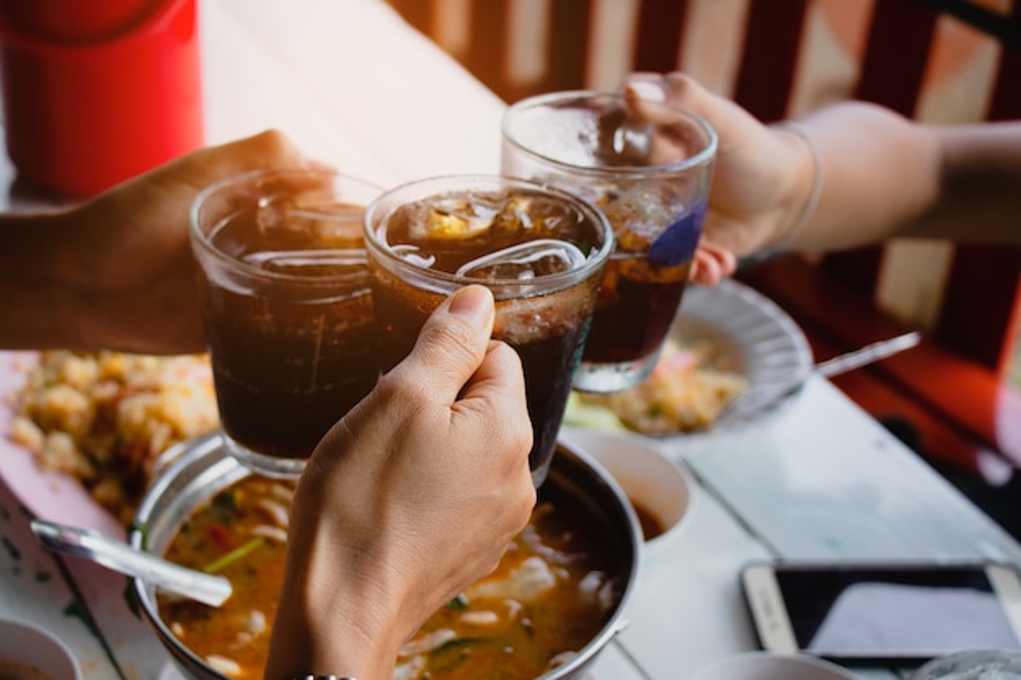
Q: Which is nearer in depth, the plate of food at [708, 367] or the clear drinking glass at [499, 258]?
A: The clear drinking glass.
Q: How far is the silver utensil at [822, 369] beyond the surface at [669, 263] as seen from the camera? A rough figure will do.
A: About 200 millimetres further away.
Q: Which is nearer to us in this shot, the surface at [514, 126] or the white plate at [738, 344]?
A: The surface at [514, 126] is in front.
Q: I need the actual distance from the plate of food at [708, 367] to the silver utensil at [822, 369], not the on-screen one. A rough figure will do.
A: 95 millimetres or so.
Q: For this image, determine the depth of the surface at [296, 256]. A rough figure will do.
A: It's roughly 661 millimetres from the lens.
